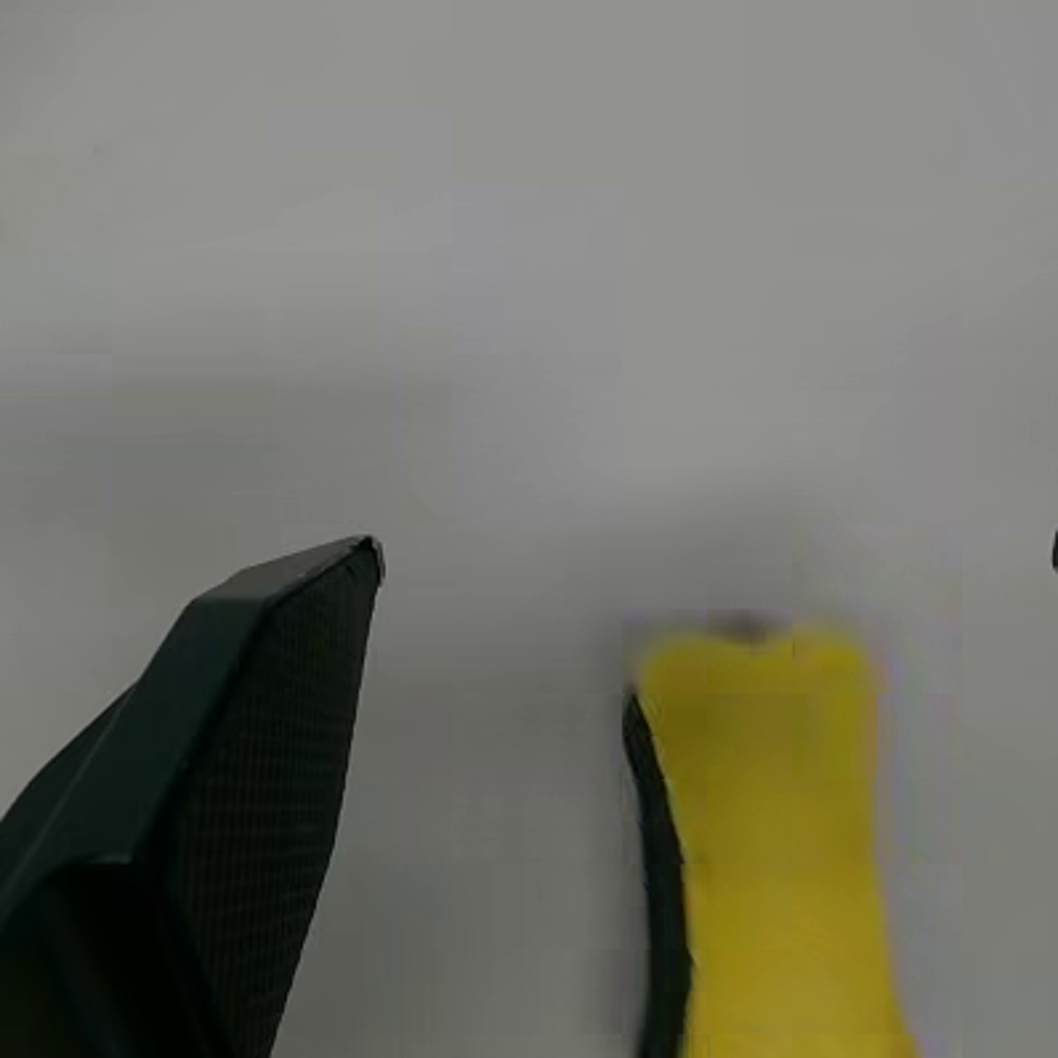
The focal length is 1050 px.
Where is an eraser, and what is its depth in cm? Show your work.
Pixel: (772, 867)
Endpoints: (644, 880), (878, 871)
Apparent size = √((878 − 644)² + (880 − 871)²) = 234 px
True size ≈ 3.5 cm
Distance from the camera = focal length × true size / apparent size = 1050 × 3.5 / 234 = 15.7 cm
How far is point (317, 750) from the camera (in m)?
0.085
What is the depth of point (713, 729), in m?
0.162
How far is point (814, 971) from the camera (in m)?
0.150
